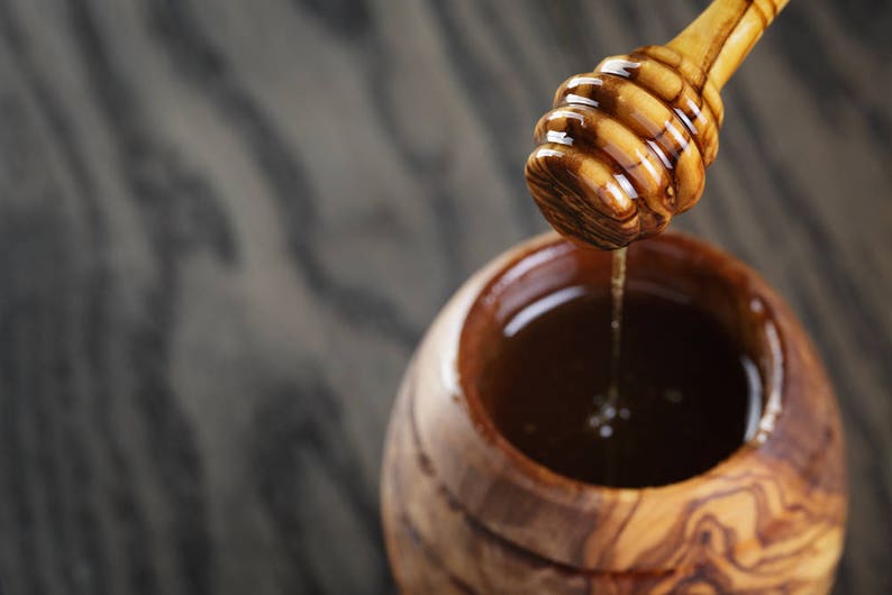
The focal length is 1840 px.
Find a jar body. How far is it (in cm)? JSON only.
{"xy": [601, 528], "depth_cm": 34.7}
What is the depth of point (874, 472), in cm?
46.5
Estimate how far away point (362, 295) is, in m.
0.502
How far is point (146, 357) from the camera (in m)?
0.495
